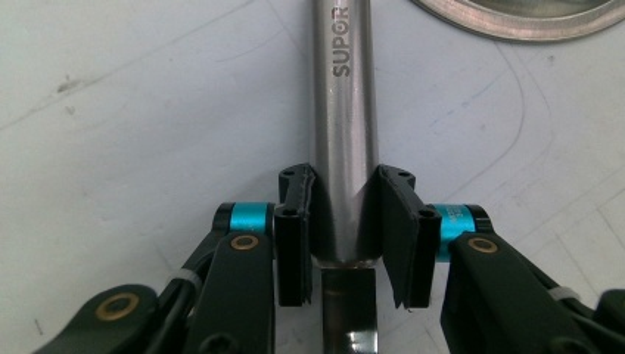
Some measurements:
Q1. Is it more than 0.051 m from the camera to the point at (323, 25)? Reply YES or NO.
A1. YES

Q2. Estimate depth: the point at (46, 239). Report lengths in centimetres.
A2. Around 10.4 cm

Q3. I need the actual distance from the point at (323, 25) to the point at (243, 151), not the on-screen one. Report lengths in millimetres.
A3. Around 48 mm

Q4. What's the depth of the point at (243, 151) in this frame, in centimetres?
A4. Around 11.2 cm

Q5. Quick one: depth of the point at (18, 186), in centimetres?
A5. Around 10.5 cm

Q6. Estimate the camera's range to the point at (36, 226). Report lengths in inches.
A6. Around 4.1 in

